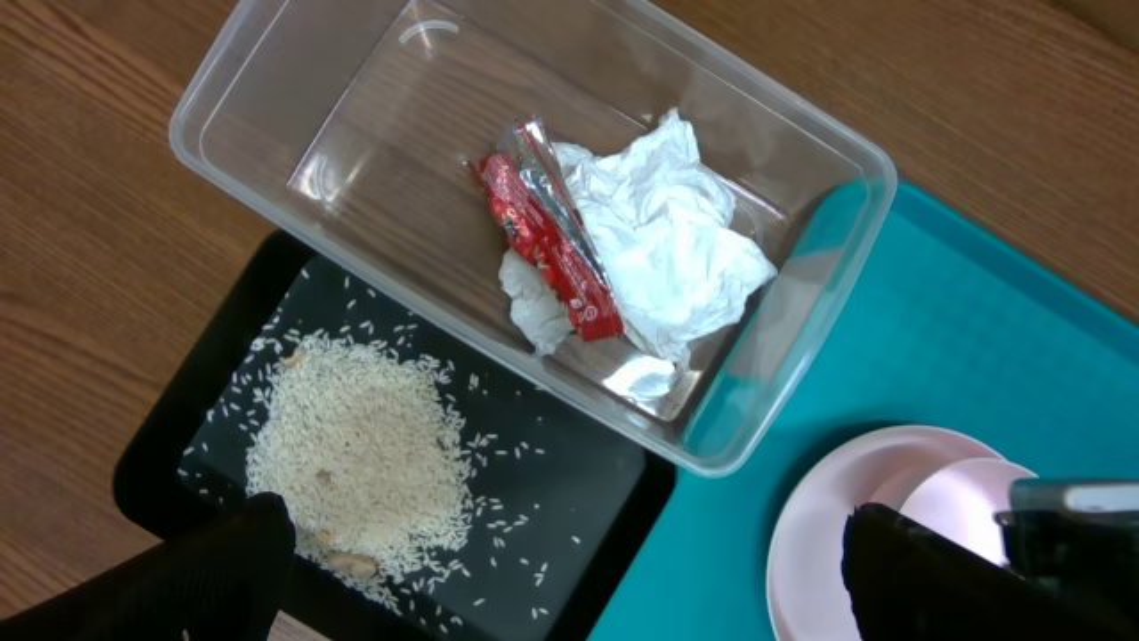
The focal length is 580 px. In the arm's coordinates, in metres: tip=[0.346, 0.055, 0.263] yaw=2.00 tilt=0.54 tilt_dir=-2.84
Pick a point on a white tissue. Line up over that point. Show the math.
White tissue: at (686, 267)
Where the gripper would land: (537, 409)
Offset right in the picture ≈ 0.087 m
Offset up in the picture ≈ 0.087 m
Picture right, in the arm's axes = (cos(yaw), sin(yaw)) = (cos(2.00), sin(2.00)) = (-0.416, 0.909)
Picture up, in the arm's axes = (-sin(yaw), cos(yaw)) = (-0.909, -0.416)
Move = offset right * picture right + offset up * picture up = 0.087 * (-0.416, 0.909) + 0.087 * (-0.909, -0.416) = (-0.115, 0.043) m
Goal = tip + move = (0.346, 0.055) + (-0.115, 0.043) = (0.231, 0.098) m
Distance to move = sqrt((-0.115)^2 + 0.043^2) = 0.123 m
Already lined up (within 0.02 m)? 0.123 >= 0.02, so no
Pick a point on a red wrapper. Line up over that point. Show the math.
Red wrapper: at (516, 171)
Where the gripper would land: (537, 409)
Offset right in the picture ≈ -0.014 m
Offset up in the picture ≈ 0.135 m
Picture right, in the arm's axes = (cos(yaw), sin(yaw)) = (cos(2.00), sin(2.00)) = (-0.416, 0.909)
Picture up, in the arm's axes = (-sin(yaw), cos(yaw)) = (-0.909, -0.416)
Move = offset right * picture right + offset up * picture up = -0.014 * (-0.416, 0.909) + 0.135 * (-0.909, -0.416) = (-0.117, -0.069) m
Goal = tip + move = (0.346, 0.055) + (-0.117, -0.069) = (0.229, -0.014) m
Distance to move = sqrt((-0.117)^2 + (-0.069)^2) = 0.136 m
Already lined up (within 0.02 m)? 0.136 >= 0.02, so no
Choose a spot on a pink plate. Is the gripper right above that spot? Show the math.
Pink plate: at (908, 451)
Where the gripper would land: (537, 409)
Offset right in the picture ≈ 0.234 m
Offset up in the picture ≈ -0.025 m
Picture right, in the arm's axes = (cos(yaw), sin(yaw)) = (cos(2.00), sin(2.00)) = (-0.416, 0.909)
Picture up, in the arm's axes = (-sin(yaw), cos(yaw)) = (-0.909, -0.416)
Move = offset right * picture right + offset up * picture up = 0.234 * (-0.416, 0.909) + (-0.025) * (-0.909, -0.416) = (-0.075, 0.223) m
Goal = tip + move = (0.346, 0.055) + (-0.075, 0.223) = (0.271, 0.278) m
Distance to move = sqrt((-0.075)^2 + 0.223^2) = 0.235 m
Lined up (within 0.02 m)? 0.235 >= 0.02, so no
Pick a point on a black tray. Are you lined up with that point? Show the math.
Black tray: at (598, 483)
Where the gripper would land: (537, 409)
Offset right in the picture ≈ 0.039 m
Offset up in the picture ≈ -0.045 m
Picture right, in the arm's axes = (cos(yaw), sin(yaw)) = (cos(2.00), sin(2.00)) = (-0.416, 0.909)
Picture up, in the arm's axes = (-sin(yaw), cos(yaw)) = (-0.909, -0.416)
Move = offset right * picture right + offset up * picture up = 0.039 * (-0.416, 0.909) + (-0.045) * (-0.909, -0.416) = (0.025, 0.054) m
Goal = tip + move = (0.346, 0.055) + (0.025, 0.054) = (0.371, 0.109) m
Distance to move = sqrt(0.025^2 + 0.054^2) = 0.060 m
Lined up (within 0.02 m)? 0.060 >= 0.02, so no
